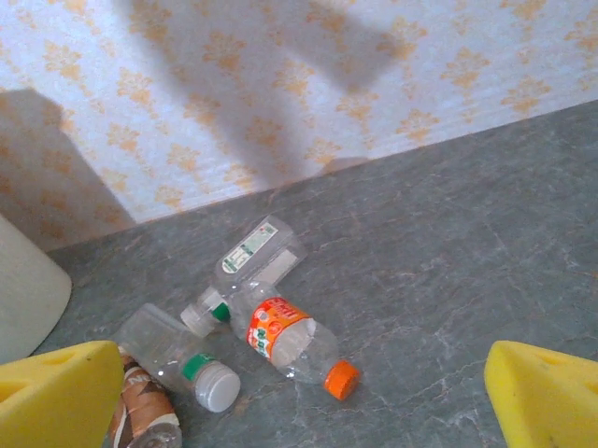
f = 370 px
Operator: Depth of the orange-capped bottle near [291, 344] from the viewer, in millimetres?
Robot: 336 mm
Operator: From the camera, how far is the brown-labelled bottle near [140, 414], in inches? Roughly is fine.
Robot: 13 in
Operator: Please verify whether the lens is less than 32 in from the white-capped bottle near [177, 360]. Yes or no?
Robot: yes
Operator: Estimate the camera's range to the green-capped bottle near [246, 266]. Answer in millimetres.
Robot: 415 mm
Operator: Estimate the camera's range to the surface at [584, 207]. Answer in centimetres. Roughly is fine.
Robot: 38 cm
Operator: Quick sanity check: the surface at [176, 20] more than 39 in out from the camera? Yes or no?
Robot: no
